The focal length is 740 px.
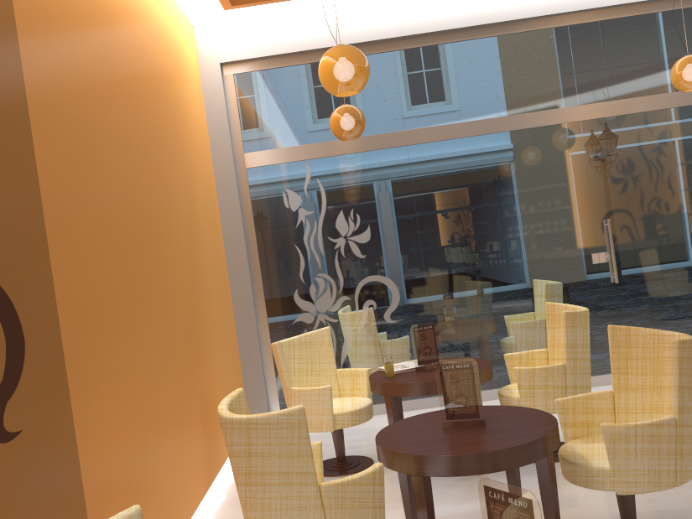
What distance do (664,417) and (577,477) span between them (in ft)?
1.65

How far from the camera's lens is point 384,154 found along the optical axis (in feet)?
23.1

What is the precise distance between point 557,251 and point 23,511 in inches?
220

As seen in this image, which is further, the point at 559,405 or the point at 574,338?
the point at 574,338

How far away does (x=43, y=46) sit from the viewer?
3224 millimetres

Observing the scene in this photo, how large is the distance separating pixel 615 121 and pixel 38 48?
17.9 ft

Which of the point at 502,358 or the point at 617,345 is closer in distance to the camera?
the point at 617,345

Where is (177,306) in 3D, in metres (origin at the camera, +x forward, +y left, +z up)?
(4.93, 1.12, -0.31)

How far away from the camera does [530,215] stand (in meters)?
7.04

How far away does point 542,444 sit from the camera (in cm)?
327

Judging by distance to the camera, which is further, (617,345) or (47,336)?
(617,345)

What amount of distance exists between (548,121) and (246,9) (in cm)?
298

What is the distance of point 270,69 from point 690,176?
13.4 ft

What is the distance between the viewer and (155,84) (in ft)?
17.0

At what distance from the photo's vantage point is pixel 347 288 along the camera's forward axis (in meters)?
7.08

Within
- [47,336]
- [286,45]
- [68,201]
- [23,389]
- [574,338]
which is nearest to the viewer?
[23,389]

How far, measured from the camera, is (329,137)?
23.1ft

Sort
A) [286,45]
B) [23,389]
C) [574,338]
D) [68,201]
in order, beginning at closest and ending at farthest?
1. [23,389]
2. [68,201]
3. [574,338]
4. [286,45]

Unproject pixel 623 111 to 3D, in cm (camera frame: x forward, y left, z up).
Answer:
(701, -259, 139)

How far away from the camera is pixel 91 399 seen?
322 cm

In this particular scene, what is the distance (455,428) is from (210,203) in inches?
146

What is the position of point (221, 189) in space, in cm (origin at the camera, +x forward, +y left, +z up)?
(699, 118, 66)

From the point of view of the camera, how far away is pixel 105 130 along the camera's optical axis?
392 cm
